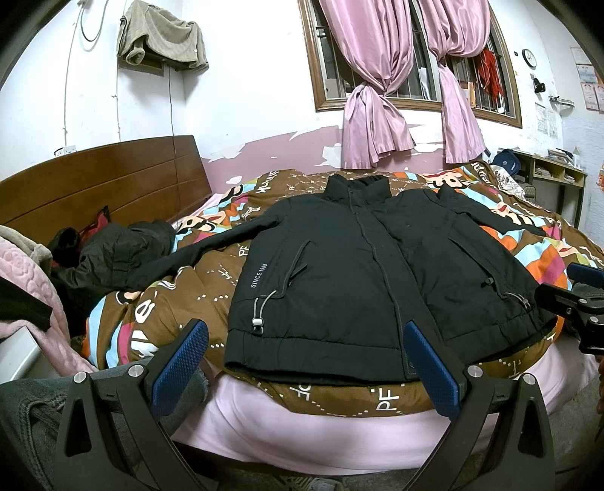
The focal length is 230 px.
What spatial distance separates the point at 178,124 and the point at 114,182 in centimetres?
77.0

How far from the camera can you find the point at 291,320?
231mm

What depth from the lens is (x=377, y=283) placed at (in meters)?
0.295

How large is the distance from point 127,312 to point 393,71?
5.722ft

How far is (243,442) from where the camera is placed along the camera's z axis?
22.6cm

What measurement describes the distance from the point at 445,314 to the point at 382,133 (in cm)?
132.6

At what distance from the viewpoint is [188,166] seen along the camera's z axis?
126.2cm

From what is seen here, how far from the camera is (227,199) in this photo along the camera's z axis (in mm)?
1241

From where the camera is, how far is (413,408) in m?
0.192

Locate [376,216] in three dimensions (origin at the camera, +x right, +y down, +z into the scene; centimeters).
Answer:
(18.1, -9.3, 54.9)

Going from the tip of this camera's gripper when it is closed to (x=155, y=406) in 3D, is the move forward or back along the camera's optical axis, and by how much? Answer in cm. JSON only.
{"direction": "back", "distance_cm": 7.7}

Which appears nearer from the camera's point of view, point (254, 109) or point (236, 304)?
point (236, 304)

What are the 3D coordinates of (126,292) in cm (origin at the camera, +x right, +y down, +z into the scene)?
(-38.3, 8.2, 38.9)

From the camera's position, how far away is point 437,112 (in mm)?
1179

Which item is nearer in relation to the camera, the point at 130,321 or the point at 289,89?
the point at 130,321

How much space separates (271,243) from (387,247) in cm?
20.5

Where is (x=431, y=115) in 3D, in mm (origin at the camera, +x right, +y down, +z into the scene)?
(872, -951, 1195)

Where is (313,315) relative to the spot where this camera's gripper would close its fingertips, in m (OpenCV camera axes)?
(0.011, 0.029, 0.107)

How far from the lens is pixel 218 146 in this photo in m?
1.432

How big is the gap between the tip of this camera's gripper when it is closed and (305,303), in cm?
12.4

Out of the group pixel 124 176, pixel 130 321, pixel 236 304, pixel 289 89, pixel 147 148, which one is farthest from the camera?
pixel 289 89

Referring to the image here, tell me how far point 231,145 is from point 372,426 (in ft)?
5.425

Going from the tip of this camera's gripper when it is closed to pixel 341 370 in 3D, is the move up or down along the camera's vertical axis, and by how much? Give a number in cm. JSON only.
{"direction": "down", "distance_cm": 7.3}

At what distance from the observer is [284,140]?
1.398 metres

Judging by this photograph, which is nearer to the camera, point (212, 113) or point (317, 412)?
point (317, 412)

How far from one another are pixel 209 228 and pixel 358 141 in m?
1.037

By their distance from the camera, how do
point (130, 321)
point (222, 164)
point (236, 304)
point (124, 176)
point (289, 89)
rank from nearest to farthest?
point (236, 304)
point (130, 321)
point (124, 176)
point (289, 89)
point (222, 164)
